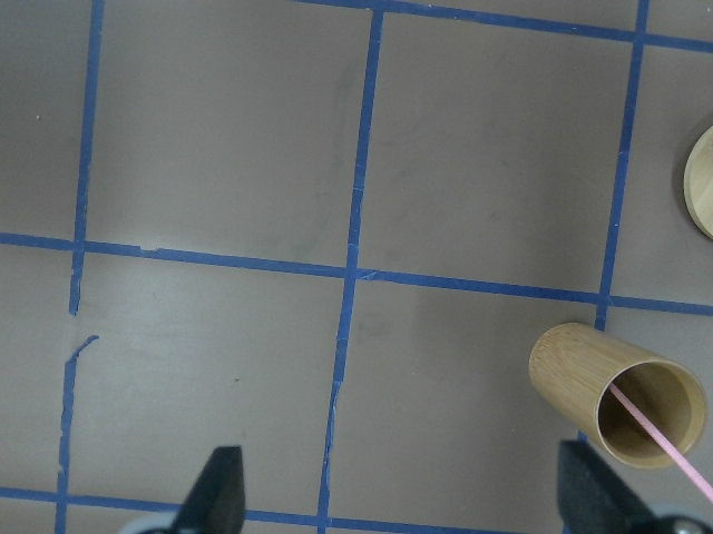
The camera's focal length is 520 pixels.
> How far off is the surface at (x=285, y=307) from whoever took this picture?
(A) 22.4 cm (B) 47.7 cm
B
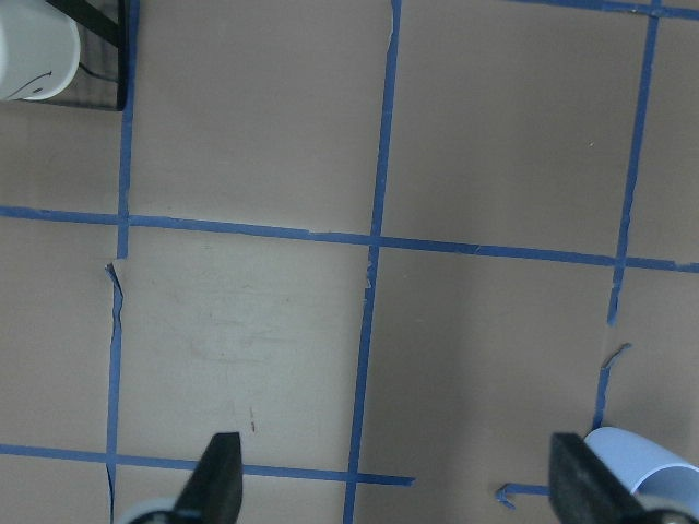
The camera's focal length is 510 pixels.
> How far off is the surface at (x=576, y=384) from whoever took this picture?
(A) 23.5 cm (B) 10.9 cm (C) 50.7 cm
C
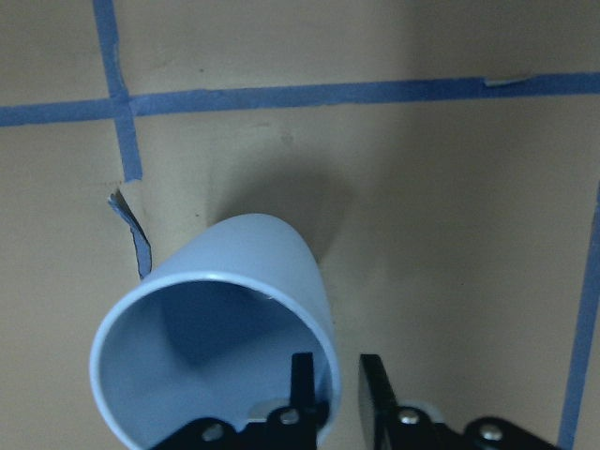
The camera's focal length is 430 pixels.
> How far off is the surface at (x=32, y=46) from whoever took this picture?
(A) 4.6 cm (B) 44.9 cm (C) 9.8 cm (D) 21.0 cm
D
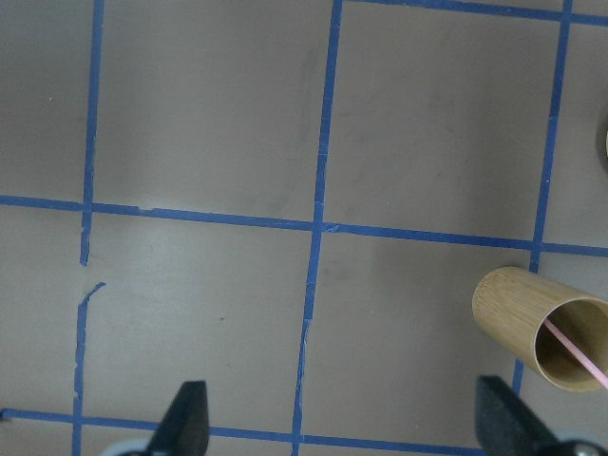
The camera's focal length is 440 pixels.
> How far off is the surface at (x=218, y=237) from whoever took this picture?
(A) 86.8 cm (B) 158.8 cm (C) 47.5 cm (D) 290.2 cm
C
